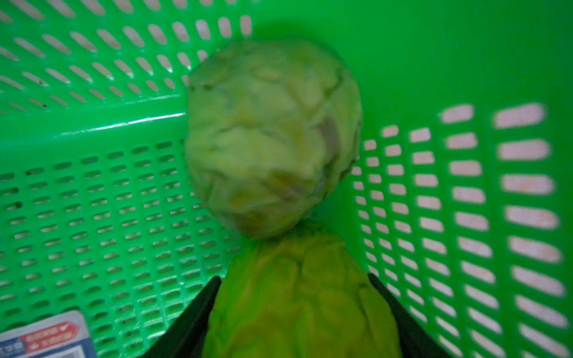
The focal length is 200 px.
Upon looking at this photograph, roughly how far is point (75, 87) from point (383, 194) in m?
0.145

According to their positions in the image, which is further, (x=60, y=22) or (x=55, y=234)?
(x=55, y=234)

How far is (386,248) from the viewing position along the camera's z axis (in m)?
0.105

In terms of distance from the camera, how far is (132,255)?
10.2cm

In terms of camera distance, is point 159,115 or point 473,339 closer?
point 473,339

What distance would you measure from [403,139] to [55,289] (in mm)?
171

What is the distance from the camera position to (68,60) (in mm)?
77

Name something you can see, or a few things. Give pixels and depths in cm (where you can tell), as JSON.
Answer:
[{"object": "green basket", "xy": [93, 191], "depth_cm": 9.7}, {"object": "custard apple", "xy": [297, 309]}]

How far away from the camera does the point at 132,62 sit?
0.085 meters

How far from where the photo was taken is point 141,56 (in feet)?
0.274

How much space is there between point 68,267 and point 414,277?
165 millimetres

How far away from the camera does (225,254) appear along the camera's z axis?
0.359 ft

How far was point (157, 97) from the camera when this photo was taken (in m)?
0.100

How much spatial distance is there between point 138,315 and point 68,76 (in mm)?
108

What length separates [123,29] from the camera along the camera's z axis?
73 mm

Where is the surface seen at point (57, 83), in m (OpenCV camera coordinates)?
(-0.097, -0.036, 0.084)

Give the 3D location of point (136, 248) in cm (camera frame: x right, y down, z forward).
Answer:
(-7.8, 3.5, 10.3)
